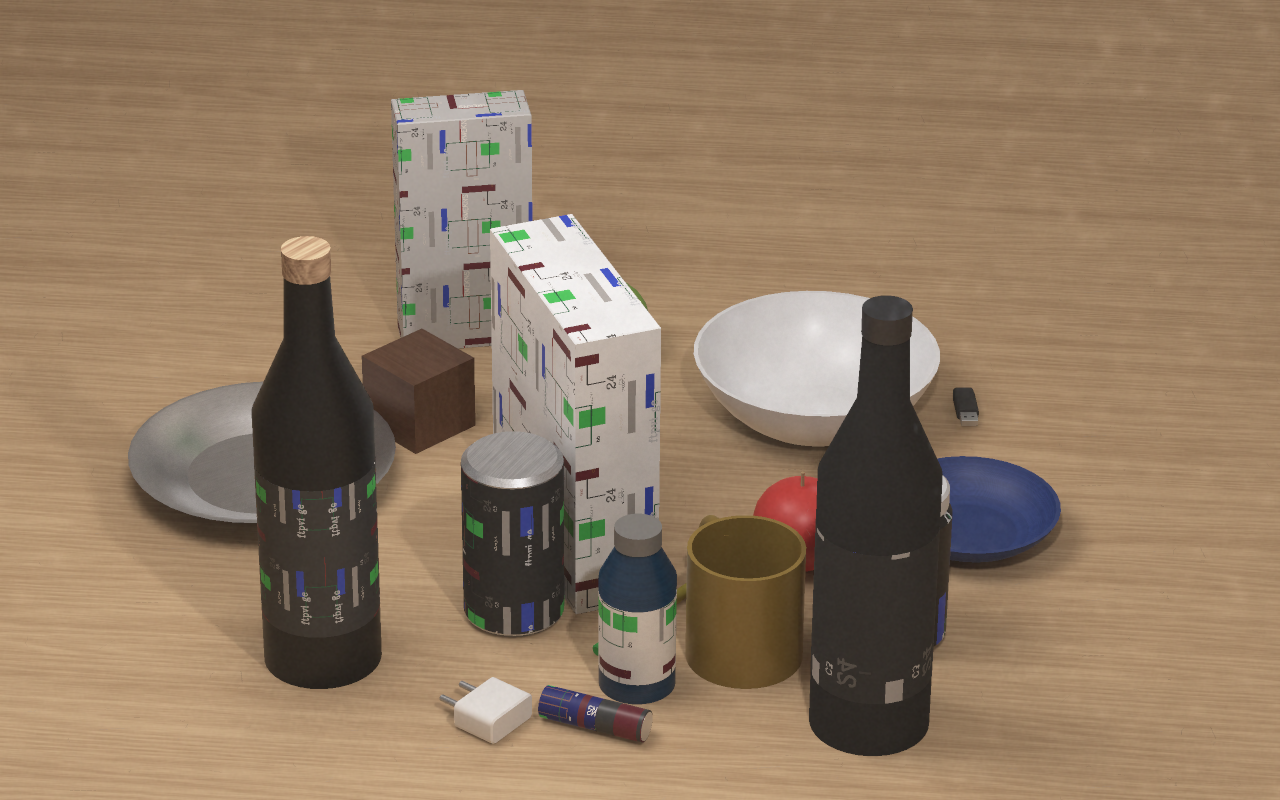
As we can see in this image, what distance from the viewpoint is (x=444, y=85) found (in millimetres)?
3257

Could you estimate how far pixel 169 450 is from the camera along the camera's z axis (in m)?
2.75

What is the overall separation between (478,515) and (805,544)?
0.21m

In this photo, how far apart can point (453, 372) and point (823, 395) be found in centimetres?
27.1

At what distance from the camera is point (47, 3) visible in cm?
338.4

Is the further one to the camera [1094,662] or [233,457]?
[233,457]

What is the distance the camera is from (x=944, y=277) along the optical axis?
2988mm

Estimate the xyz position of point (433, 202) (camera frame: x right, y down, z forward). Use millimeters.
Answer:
(-147, -141, 2826)

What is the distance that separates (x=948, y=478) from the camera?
2719 mm

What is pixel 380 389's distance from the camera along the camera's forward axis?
2.77m

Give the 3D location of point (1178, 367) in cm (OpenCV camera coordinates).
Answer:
(39.2, -2.4, 287.7)

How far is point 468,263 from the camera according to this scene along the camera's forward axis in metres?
2.86

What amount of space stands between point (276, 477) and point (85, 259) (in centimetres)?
60.6

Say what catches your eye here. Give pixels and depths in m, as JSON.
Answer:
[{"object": "USB stick", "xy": [966, 406], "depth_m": 2.811}, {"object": "bowl", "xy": [996, 508], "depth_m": 2.705}]

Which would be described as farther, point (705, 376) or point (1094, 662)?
point (705, 376)

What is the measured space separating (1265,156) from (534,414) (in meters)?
0.82

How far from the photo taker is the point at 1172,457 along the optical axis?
277.1 cm

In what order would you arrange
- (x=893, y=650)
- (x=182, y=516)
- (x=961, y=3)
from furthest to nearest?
(x=961, y=3)
(x=182, y=516)
(x=893, y=650)
